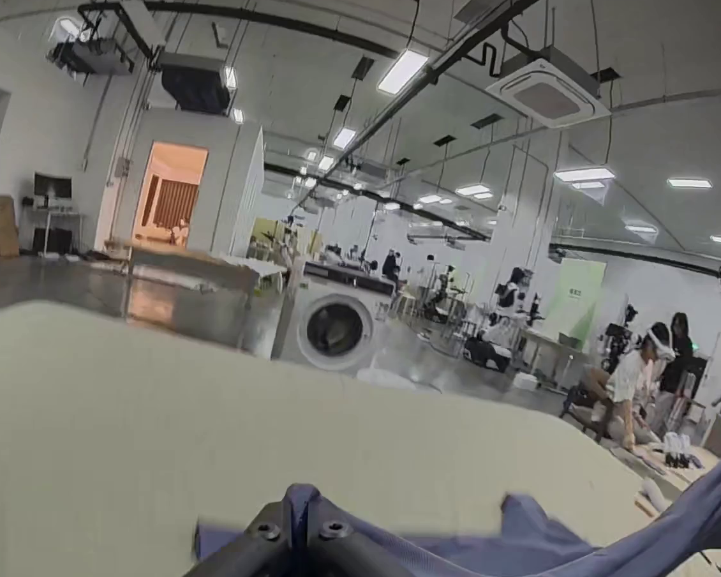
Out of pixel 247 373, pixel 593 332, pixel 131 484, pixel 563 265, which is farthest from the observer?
pixel 563 265

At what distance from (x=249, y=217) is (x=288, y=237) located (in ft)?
3.107

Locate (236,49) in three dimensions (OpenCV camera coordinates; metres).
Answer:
(-2.529, -5.643, 6.942)

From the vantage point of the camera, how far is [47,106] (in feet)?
12.150

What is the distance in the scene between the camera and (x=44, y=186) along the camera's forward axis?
388.6 centimetres

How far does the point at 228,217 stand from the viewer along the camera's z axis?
21.359 feet

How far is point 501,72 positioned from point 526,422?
3880 millimetres

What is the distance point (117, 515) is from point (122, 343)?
56.6 cm

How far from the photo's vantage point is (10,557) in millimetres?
149

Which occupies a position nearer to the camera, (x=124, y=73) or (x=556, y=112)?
(x=556, y=112)

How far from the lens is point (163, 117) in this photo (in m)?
5.834

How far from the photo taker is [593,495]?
673mm

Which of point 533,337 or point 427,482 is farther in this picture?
point 533,337

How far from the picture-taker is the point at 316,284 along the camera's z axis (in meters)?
2.115

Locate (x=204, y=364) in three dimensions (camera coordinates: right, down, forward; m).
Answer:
(-0.367, 0.175, 0.783)

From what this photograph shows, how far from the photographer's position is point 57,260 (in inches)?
163.63

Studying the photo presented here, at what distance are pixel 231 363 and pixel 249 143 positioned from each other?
6.670 meters

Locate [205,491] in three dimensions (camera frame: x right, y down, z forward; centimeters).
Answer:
(-19.1, 25.4, 37.5)

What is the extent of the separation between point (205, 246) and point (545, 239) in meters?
7.017

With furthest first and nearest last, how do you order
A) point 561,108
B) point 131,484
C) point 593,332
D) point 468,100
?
point 468,100
point 593,332
point 561,108
point 131,484

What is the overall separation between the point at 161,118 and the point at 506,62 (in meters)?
5.899

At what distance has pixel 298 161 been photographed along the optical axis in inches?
350.26

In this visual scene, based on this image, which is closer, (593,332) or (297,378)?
(297,378)
